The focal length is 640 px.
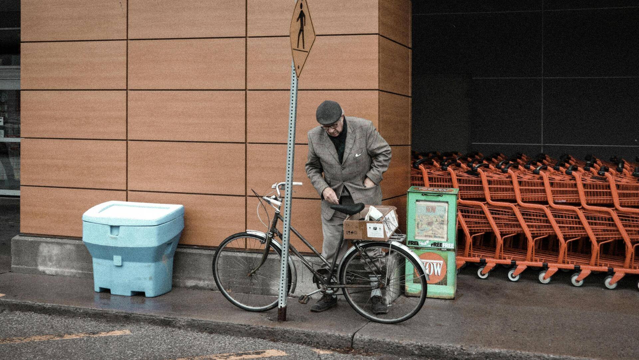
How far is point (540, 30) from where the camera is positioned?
1208 cm

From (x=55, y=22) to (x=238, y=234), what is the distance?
3.65m

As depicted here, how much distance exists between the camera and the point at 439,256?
6.75 meters

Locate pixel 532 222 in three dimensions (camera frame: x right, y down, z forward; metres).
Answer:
(2.49, 0.50, 7.51)

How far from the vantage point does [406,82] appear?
7.40 metres

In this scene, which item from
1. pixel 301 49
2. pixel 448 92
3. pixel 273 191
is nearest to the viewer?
pixel 301 49

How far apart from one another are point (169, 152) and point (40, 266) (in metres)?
2.21

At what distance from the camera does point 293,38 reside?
18.0ft

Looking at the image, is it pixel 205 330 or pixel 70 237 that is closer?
pixel 205 330

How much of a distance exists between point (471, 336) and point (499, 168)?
2969 millimetres

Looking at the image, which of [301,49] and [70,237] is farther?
[70,237]

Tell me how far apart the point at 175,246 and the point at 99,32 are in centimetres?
265

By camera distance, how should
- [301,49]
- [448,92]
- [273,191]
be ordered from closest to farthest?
[301,49] → [273,191] → [448,92]

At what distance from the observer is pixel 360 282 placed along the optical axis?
5918mm

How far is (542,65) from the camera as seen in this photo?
12086 mm

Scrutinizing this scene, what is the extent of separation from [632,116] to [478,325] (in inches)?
307

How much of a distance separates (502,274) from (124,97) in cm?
498

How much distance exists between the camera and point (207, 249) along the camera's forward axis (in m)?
7.21

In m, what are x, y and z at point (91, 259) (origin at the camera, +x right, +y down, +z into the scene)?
(-2.69, 0.93, 7.56)

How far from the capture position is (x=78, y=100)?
759 centimetres

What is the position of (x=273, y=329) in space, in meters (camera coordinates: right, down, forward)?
(-0.41, 1.33, 5.73)

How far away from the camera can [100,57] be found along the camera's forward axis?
747 cm
